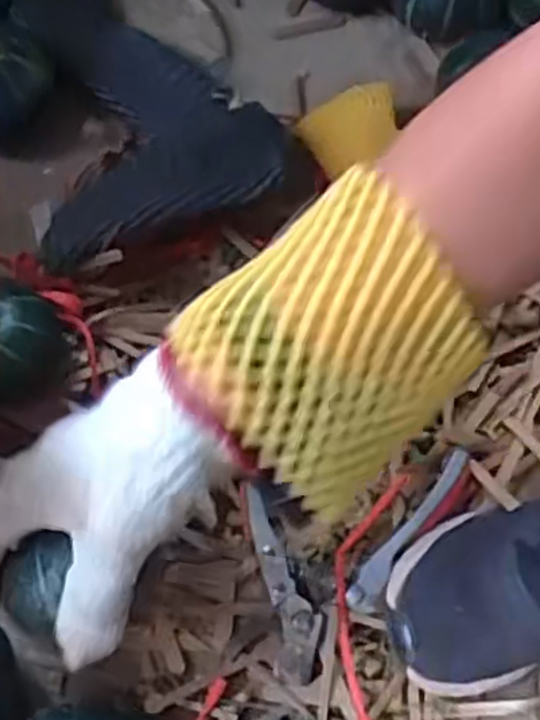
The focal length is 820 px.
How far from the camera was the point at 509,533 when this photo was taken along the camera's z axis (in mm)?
461

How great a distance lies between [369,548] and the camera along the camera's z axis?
0.499 metres

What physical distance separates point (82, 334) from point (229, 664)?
0.220 metres

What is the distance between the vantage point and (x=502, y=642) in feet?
1.421

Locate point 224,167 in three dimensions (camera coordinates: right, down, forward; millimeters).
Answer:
(-28, -112, 498)

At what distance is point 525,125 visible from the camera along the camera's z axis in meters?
0.315

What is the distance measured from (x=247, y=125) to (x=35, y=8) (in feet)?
0.645

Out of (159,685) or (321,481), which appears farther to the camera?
(159,685)

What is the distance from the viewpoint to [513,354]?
54.5 centimetres

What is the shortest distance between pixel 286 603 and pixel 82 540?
6.50 inches

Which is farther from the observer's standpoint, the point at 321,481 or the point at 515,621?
the point at 515,621

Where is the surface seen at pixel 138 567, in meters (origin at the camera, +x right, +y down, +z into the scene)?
(-0.058, 0.091, 0.346)

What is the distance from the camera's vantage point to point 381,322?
0.342 metres

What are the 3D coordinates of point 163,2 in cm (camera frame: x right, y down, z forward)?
(-8.3, -27.3, 65.7)

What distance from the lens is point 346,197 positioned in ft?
1.127

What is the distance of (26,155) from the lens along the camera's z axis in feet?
1.899

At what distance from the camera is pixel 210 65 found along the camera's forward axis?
2.103 ft

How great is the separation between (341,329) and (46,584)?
0.583 feet

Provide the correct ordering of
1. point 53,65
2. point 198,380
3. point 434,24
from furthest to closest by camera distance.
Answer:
point 434,24 > point 53,65 > point 198,380

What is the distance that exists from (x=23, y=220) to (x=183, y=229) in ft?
0.366

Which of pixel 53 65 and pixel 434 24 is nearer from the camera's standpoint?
pixel 53 65

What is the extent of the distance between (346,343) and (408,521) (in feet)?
0.611

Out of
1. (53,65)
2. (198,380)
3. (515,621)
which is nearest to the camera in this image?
(198,380)
